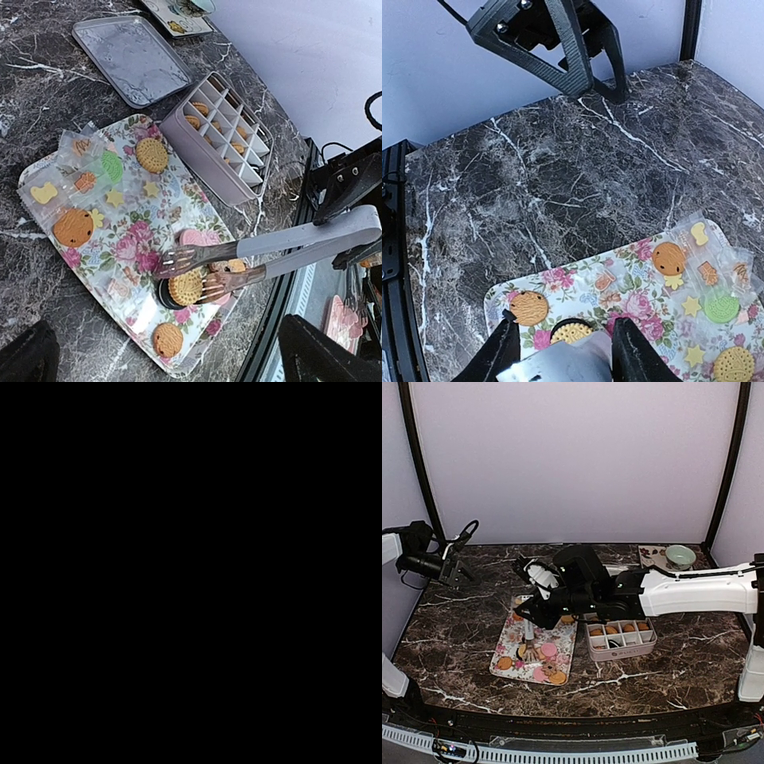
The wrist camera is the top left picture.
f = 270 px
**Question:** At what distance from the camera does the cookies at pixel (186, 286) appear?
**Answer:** Roughly 303 mm.

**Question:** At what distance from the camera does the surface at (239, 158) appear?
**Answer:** Roughly 423 mm.

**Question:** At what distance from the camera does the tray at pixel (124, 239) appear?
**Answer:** Roughly 299 mm.

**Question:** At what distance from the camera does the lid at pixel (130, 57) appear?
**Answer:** Roughly 417 mm.

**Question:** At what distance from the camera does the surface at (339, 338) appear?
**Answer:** Roughly 568 mm.

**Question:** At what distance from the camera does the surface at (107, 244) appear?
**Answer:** Roughly 283 mm.

